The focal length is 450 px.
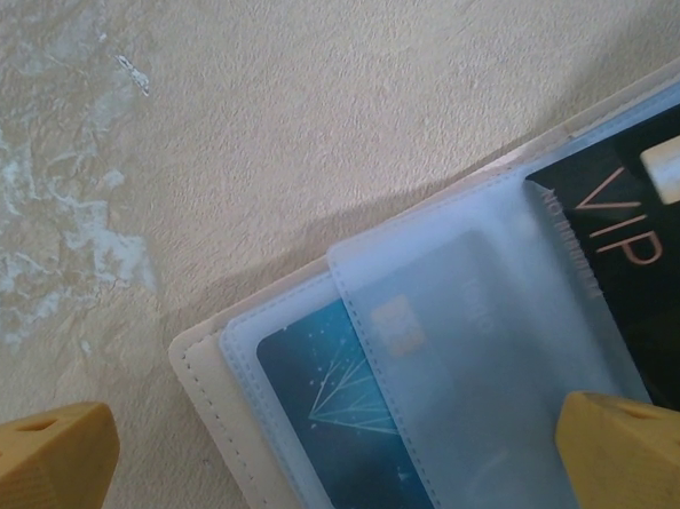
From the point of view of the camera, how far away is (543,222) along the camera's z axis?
0.093 m

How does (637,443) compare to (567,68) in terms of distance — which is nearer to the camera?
(637,443)

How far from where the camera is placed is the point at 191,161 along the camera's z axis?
104mm

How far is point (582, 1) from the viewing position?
4.16 inches

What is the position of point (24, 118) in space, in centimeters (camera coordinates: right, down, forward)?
(-7.6, -3.3, 10.4)

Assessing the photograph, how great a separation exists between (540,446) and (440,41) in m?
0.092

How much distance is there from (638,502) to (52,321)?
12.2 centimetres

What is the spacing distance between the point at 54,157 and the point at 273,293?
63 mm

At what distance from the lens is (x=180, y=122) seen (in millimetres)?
104

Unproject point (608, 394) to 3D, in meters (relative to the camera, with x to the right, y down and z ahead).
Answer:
(0.055, 0.029, 0.092)

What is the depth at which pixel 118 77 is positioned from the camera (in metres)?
0.105

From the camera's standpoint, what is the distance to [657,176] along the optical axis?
0.085m

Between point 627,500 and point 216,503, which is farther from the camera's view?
point 216,503

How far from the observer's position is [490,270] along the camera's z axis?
92mm

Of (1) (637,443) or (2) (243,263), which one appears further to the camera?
(2) (243,263)

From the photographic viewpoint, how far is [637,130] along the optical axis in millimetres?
86

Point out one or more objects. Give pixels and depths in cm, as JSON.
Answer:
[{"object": "teal credit card", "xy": [333, 399], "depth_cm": 9.0}, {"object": "frosted panel", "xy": [482, 325], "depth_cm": 9.1}]

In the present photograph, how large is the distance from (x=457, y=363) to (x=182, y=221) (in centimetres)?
6.9
